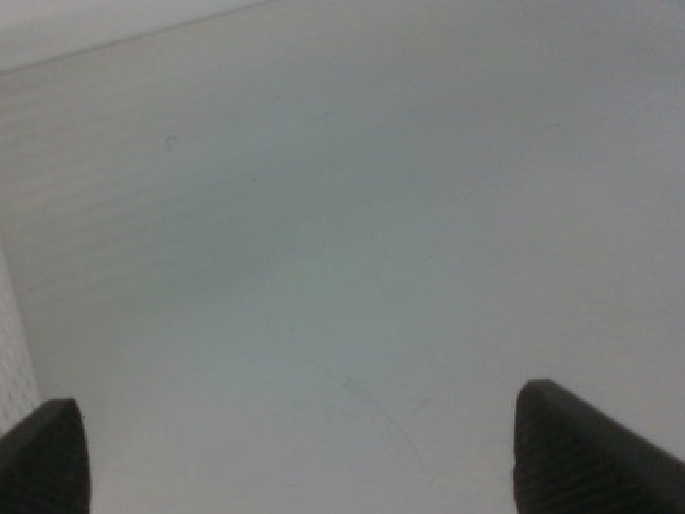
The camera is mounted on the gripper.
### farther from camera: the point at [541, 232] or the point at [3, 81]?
the point at [3, 81]

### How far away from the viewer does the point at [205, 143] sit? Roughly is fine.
0.53 metres

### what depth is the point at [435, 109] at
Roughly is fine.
0.55 metres

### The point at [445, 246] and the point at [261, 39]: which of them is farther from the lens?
the point at [261, 39]

